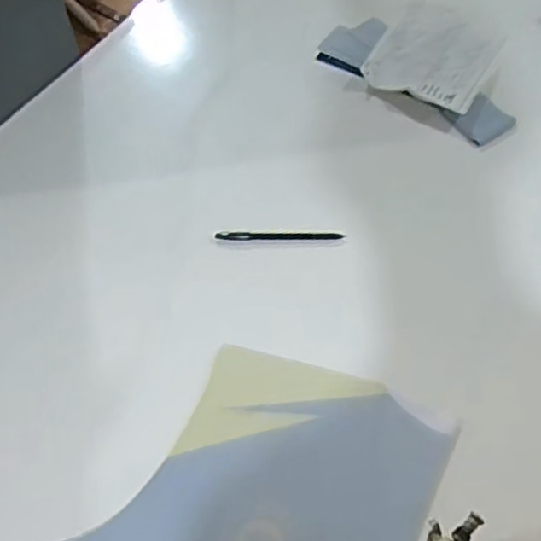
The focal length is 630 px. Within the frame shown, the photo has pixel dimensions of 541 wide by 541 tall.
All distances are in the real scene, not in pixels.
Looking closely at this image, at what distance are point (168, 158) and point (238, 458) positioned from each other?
0.378 metres

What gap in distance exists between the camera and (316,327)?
0.677m

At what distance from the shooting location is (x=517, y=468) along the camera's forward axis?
593 mm

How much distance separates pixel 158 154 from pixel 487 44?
48.0 centimetres

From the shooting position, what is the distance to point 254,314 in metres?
0.687

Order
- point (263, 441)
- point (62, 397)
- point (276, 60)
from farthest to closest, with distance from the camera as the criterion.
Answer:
point (276, 60) > point (62, 397) > point (263, 441)

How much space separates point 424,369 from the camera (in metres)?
0.644

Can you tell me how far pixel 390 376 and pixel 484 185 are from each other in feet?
0.939

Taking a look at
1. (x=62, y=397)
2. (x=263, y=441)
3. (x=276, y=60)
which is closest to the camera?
(x=263, y=441)

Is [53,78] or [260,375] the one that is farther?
[53,78]

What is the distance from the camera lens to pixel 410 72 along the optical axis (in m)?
0.839

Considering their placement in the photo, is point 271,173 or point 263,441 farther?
point 271,173

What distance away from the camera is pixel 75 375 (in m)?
0.668

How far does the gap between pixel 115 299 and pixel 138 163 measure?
182 mm

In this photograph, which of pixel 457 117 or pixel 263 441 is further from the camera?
pixel 457 117

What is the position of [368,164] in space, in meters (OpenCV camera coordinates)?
(0.121, -0.131, 0.780)

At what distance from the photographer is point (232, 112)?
2.675 feet

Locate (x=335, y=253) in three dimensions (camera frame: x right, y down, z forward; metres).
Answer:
(0.075, -0.019, 0.723)

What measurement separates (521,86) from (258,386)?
0.550 m

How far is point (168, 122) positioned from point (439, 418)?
48.4 cm

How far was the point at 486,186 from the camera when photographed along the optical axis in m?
0.769

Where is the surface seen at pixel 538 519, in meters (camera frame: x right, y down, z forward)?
(0.250, 0.231, 0.574)

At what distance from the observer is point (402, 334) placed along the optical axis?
2.179ft
